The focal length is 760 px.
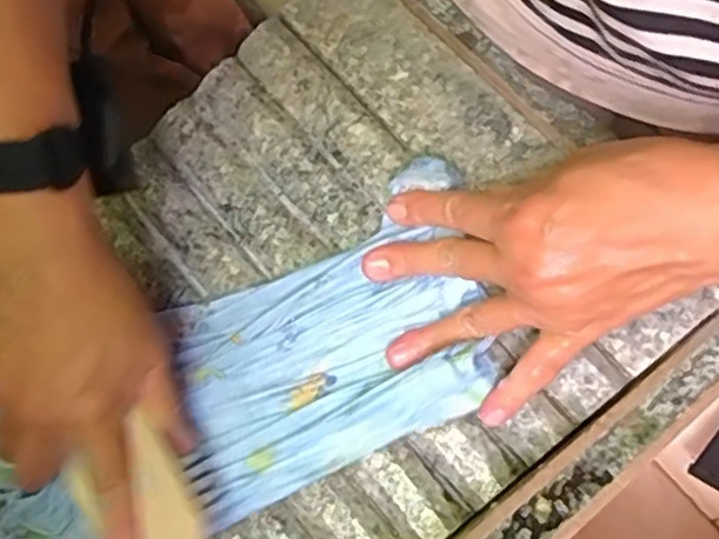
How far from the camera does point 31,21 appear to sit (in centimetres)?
31.2

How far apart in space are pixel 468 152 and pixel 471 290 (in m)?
0.081

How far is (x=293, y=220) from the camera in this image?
17.49 inches

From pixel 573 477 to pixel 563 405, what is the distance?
44 mm

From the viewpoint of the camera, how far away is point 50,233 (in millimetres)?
342

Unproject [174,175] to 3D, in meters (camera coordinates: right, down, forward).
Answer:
(-0.114, -0.058, 0.462)

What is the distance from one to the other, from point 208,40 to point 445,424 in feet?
1.098

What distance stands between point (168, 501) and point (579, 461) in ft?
0.687

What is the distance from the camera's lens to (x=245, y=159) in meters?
0.458

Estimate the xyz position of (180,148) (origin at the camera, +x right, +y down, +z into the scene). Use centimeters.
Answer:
(-11.1, -7.5, 46.6)

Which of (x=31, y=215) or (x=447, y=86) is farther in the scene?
(x=447, y=86)

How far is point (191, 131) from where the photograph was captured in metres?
0.467

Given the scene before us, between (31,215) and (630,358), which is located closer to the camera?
(31,215)

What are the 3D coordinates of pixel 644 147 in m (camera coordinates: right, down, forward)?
(0.119, -0.051, 0.325)

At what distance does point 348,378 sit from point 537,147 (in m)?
0.163

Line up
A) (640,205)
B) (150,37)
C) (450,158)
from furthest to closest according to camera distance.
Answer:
(150,37) → (450,158) → (640,205)

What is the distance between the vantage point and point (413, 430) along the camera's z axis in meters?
0.401

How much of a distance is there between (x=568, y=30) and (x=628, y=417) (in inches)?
7.39

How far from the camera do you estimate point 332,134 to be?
1.473 ft

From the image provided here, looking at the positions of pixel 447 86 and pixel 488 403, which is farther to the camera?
pixel 447 86

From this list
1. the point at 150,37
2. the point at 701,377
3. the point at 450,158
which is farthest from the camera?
the point at 150,37

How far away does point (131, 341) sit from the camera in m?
0.374

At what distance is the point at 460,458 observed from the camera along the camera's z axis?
0.396 meters
